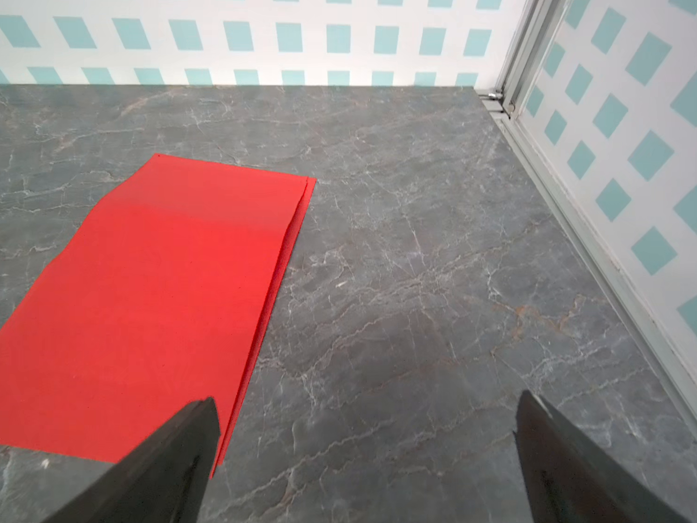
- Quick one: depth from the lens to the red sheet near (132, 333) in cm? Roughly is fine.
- It's about 20cm away.
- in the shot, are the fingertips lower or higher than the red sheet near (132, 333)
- The fingertips are lower in the shot.
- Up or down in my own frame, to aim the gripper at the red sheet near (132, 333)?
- Go down.
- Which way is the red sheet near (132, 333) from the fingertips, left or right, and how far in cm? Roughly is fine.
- It's 14cm left.
